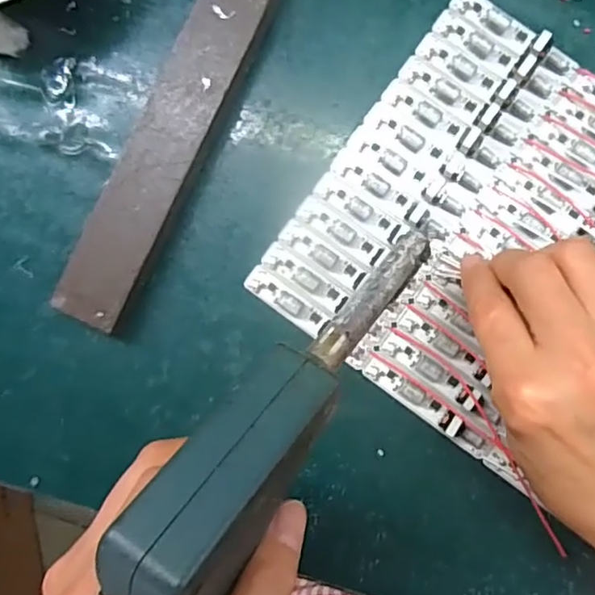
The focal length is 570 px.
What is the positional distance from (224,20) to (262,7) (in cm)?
2.1

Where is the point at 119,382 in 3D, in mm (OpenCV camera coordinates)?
(-89, 43, 310)

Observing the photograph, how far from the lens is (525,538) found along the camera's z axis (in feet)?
0.900

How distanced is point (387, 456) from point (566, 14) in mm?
245

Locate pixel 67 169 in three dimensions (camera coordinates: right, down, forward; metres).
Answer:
(-0.119, -0.069, 0.321)

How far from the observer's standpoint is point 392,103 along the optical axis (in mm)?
293

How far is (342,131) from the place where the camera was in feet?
0.978

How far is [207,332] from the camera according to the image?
0.305m

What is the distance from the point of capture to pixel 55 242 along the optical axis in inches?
12.69

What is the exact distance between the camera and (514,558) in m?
0.276

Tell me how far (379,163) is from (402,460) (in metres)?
0.153

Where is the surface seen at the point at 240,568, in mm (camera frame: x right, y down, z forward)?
(-18, 95, 204)

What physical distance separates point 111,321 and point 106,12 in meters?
0.166

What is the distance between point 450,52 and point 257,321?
0.563 ft

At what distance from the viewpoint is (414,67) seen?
291 millimetres

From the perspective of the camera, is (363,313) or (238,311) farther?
(238,311)

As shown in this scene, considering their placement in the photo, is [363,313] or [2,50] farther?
[2,50]

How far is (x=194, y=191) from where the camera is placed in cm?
31.1

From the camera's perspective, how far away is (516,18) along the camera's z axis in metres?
0.284

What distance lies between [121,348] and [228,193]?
0.098m
